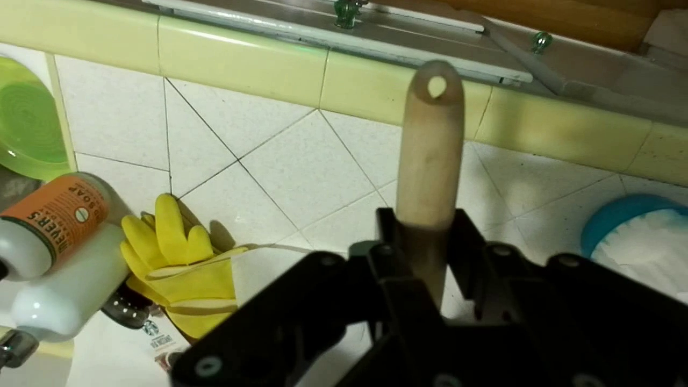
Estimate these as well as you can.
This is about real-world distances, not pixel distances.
If I drew a straight line from pixel (384, 250) to pixel (210, 50), how long would it be? Tell me briefly. -> Somewhere around 311 mm.
Along the viewing direction, how far away is pixel (544, 41)? Answer in a sentence. -> I'd estimate 578 mm.
Tell me how far into the scene pixel (118, 265) sits, measured from the camera. Tell me briefly. -> Estimated at 455 mm.
